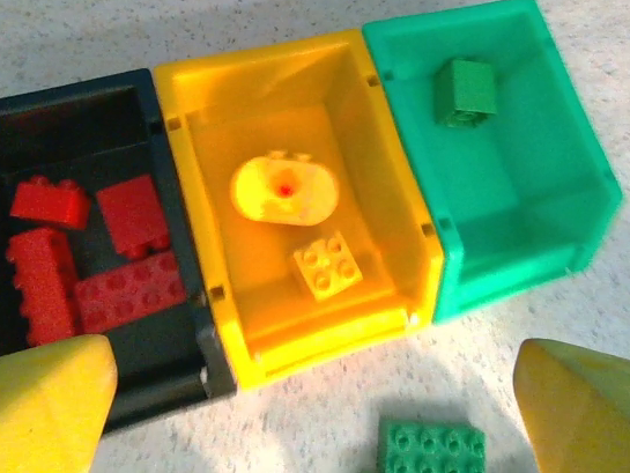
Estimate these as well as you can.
### I need the small red lego located at 117,296 lined up with the gripper without moving the gripper. Should I move it left or right, as it appears in the image?
right

### Picture-wise, does getting the small red lego located at 117,296 to the yellow bin located at 304,98 require moving it down or up?
up

### With the gripper held still, toward which side of the image should the black container located at 94,133 be moved to come in line with it?
right

### Going from the yellow bin located at 304,98 to the black container located at 94,133, what are the camera-frame left/right, up/down and forward/back distances? Measure in m.
0.126 to the left, then 0.029 down, then 0.041 back

### In the direction the gripper is pointing, would moving 0.2 m leave the fingertips short of the small red lego located at 117,296? (Y/N)
N.

